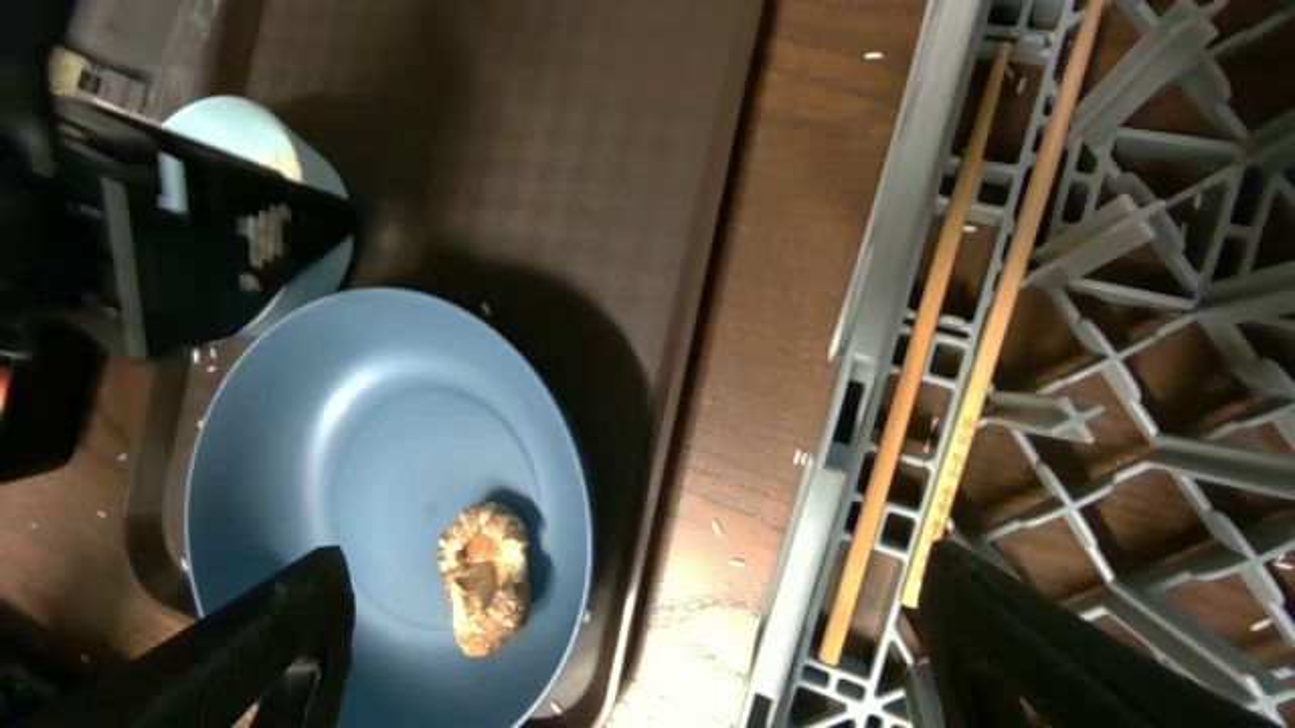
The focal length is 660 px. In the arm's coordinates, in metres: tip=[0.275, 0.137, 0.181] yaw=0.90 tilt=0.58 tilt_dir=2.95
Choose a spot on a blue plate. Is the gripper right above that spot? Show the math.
Blue plate: at (385, 417)
Spot straight below the gripper: (773, 478)
Offset right in the image ≈ -0.187 m
Offset up in the image ≈ 0.023 m
Image right, in the arm's axes = (cos(yaw), sin(yaw)) = (cos(0.90), sin(0.90)) = (0.622, 0.783)
Image up, in the arm's axes = (-sin(yaw), cos(yaw)) = (-0.783, 0.622)
Move = offset right × image right + offset up × image up = -0.187 × (0.622, 0.783) + 0.023 × (-0.783, 0.622) = (-0.134, -0.132) m
Target = tip + move = (0.275, 0.137) + (-0.134, -0.132) = (0.141, 0.005) m
Length of the move = √((-0.134)² + (-0.132)²) = 0.188 m
Lined up (within 0.02 m)? 0.188 ≥ 0.02, so no
